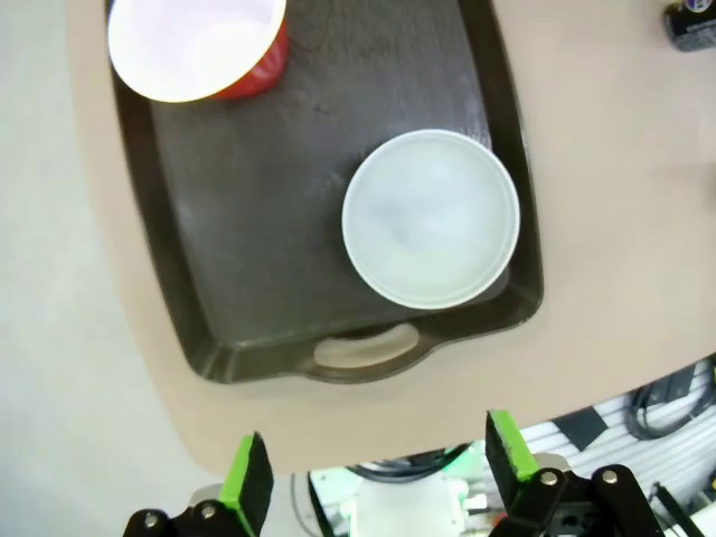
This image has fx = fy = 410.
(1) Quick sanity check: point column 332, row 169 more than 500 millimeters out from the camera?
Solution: No.
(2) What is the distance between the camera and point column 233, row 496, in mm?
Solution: 97
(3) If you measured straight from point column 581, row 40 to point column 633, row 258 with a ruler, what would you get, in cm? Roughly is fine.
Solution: 22
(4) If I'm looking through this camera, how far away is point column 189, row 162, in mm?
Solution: 274
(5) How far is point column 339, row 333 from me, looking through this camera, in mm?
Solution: 323
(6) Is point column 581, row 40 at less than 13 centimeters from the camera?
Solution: No.
